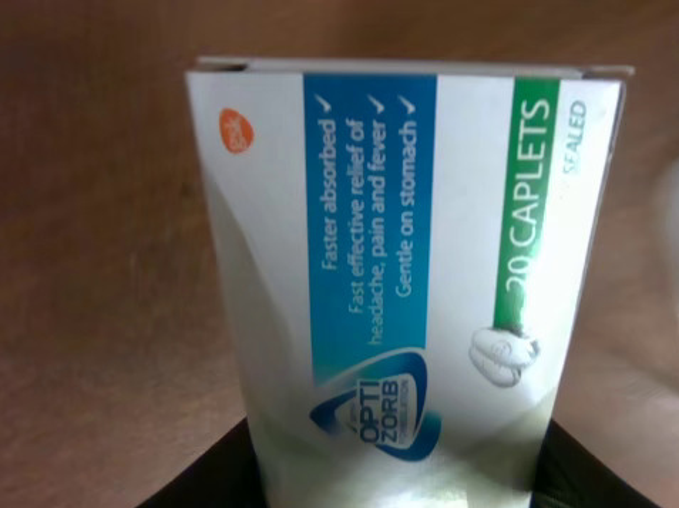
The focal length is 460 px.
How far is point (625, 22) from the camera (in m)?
0.165
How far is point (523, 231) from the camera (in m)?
0.057
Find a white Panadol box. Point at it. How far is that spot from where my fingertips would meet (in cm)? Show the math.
Where the fingertips would meet: pixel (395, 420), depth ≈ 9.5 cm
White Panadol box: pixel (406, 172), depth ≈ 5.5 cm
Ahead = object depth - fingertip depth = 5.5 - 9.5 = -4.0 cm
Right of the fingertips ≈ 0.2 cm
Down from the fingertips ≈ -4.4 cm
Total distance = √(ahead² + right² + down²) = √((-4.0)² + 0.2² + (-4.4)²) = 5.9 cm
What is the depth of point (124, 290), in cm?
16.4
